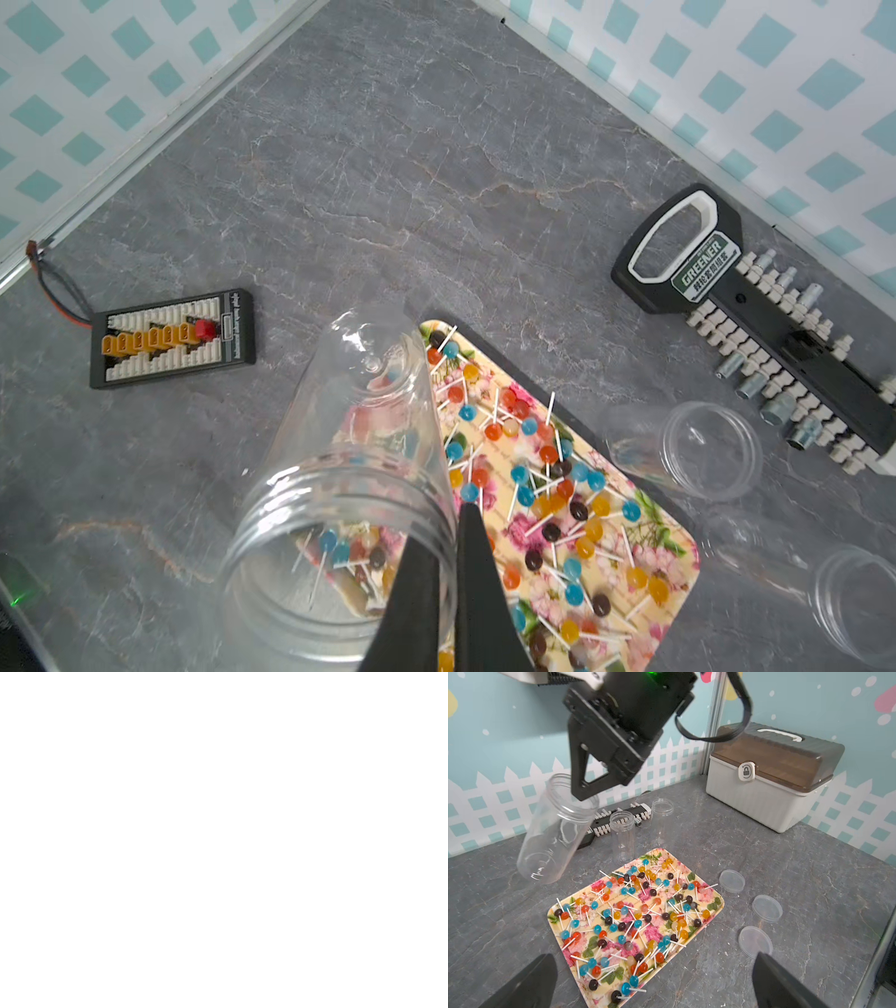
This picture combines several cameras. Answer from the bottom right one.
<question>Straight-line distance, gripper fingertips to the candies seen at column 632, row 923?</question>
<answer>about 30.0 centimetres</answer>
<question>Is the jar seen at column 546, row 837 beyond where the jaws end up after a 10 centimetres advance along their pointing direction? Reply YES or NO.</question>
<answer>YES</answer>
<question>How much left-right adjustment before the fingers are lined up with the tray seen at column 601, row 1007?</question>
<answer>7.3 centimetres to the left</answer>
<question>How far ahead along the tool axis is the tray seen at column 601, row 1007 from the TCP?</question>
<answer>about 10.2 centimetres</answer>
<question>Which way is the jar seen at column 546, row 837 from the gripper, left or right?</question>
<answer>left</answer>
